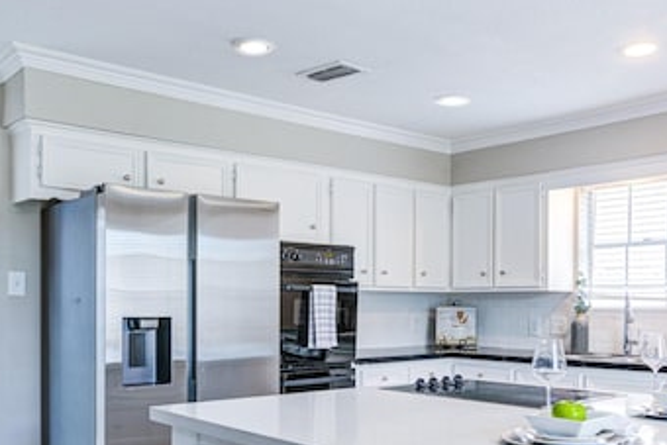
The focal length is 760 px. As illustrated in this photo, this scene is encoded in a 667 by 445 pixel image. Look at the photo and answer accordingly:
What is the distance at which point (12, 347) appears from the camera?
154 inches

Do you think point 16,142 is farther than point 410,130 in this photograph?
No

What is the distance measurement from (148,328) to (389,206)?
2.19 m

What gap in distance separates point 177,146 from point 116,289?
108cm

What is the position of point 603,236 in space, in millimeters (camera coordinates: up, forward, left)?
(-92, 4946, -1782)

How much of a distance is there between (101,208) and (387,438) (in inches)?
78.8

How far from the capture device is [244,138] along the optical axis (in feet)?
14.7

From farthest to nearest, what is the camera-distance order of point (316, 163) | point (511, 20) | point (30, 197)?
1. point (316, 163)
2. point (30, 197)
3. point (511, 20)

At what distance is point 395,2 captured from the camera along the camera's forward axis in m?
3.01

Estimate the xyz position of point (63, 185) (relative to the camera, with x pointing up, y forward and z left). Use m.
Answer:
(0.17, 3.80, 1.30)

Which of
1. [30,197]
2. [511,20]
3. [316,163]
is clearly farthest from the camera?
[316,163]

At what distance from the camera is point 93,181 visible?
389 centimetres

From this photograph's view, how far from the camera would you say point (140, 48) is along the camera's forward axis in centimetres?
361

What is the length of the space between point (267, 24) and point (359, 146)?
1.90m

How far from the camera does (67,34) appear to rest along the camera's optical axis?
3444 mm

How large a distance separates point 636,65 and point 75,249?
282 cm

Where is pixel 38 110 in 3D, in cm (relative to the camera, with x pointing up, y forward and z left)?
(52, 372, 139)

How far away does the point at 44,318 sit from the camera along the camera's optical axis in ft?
13.1

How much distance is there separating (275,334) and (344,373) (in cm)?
69

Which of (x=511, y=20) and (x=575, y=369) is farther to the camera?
(x=575, y=369)

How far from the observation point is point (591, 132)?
4.72m

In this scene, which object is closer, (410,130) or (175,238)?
(175,238)

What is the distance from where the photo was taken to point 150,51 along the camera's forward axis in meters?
3.67
